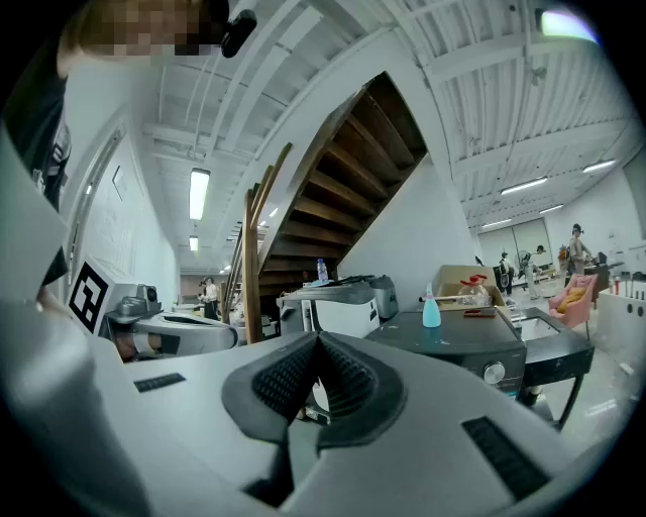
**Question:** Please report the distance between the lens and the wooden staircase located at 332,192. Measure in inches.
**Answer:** 55.7in

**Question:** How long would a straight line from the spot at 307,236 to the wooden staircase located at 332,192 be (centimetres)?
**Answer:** 55.8cm

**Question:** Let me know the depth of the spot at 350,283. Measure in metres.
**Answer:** 1.038m

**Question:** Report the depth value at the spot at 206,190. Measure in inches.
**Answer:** 59.0in

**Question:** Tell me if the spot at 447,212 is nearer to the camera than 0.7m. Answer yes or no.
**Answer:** no

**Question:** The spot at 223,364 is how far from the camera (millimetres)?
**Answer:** 52mm

